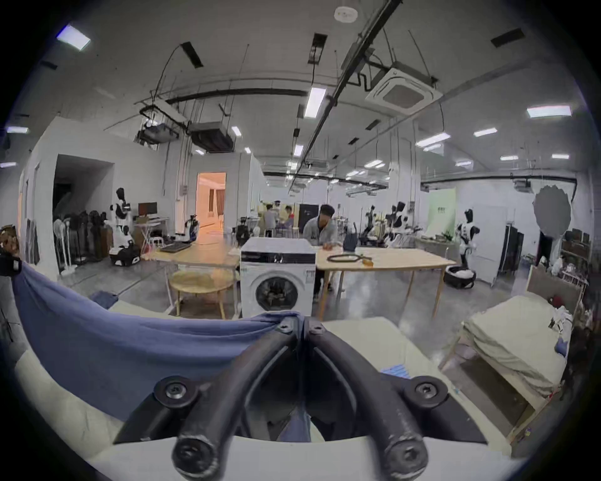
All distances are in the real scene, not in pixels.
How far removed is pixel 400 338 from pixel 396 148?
6870 millimetres

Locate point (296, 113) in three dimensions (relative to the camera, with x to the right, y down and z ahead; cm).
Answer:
(-16.3, -523.4, 615.9)

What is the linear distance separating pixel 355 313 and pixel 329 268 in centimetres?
102.6

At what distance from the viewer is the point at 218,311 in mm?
1764

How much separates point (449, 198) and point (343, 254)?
3968 mm

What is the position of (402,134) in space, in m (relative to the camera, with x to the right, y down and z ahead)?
(3.852, -4.014, 5.217)

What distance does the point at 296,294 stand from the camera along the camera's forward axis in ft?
4.637

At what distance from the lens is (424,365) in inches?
20.95

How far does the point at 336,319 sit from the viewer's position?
73.79 inches

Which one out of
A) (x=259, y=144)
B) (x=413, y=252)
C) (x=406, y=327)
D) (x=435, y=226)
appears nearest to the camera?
(x=406, y=327)

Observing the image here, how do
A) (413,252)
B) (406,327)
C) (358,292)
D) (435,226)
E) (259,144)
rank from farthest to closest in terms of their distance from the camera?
(259,144), (435,226), (358,292), (413,252), (406,327)

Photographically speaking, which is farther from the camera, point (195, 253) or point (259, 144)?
point (259, 144)

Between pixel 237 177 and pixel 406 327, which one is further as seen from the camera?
pixel 237 177

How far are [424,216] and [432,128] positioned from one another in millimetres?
3682

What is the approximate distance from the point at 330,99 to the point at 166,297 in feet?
15.219

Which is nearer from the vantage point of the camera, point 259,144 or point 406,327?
point 406,327

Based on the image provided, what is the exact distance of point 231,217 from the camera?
590.0 cm

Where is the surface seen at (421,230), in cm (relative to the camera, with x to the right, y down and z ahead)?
(304.5, -25.4, 383.4)

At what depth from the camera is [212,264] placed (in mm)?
1278

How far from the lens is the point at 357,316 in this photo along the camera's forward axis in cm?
195.4

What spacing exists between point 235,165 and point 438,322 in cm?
672.0

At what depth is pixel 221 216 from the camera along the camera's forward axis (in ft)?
19.870

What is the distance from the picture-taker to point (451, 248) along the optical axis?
3.202m
